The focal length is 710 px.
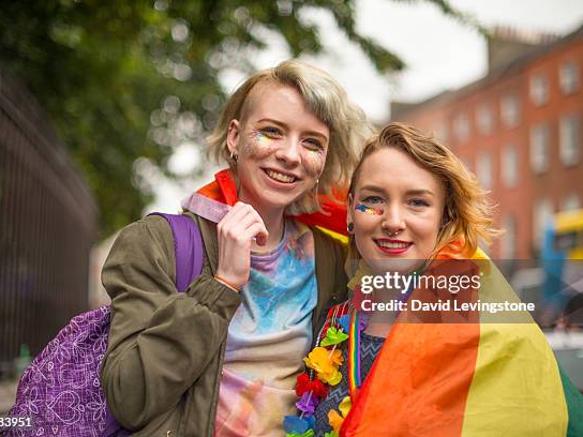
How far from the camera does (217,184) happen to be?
2540 millimetres

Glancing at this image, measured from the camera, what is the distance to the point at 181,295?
2.06 meters

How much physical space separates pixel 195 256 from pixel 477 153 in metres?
39.7

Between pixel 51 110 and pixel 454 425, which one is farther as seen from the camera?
pixel 51 110

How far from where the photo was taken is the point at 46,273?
707cm

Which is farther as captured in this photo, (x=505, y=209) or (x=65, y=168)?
(x=505, y=209)

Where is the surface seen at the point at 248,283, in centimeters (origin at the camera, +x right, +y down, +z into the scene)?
(-15, 22, 242)

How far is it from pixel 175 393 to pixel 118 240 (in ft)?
1.68

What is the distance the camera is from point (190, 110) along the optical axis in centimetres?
1268

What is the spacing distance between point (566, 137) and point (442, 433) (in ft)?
112

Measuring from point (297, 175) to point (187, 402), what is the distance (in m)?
0.86

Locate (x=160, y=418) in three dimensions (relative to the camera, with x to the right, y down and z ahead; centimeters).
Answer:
(-38, 58, 206)

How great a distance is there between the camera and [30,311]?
20.5 feet

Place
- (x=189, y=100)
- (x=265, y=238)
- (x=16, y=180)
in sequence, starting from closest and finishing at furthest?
(x=265, y=238) < (x=16, y=180) < (x=189, y=100)

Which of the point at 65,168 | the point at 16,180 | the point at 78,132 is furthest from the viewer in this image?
the point at 78,132

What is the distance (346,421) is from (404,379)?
196 millimetres

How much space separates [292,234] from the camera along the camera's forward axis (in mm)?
2658

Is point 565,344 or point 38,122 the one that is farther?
point 38,122

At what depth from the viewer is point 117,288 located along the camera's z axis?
6.90 ft

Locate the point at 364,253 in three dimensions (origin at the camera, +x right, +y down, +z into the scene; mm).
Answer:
(239, 114, 2303)

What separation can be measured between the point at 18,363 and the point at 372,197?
4.18 m

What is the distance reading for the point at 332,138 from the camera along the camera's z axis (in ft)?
8.75

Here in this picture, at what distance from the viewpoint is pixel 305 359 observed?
2307 millimetres
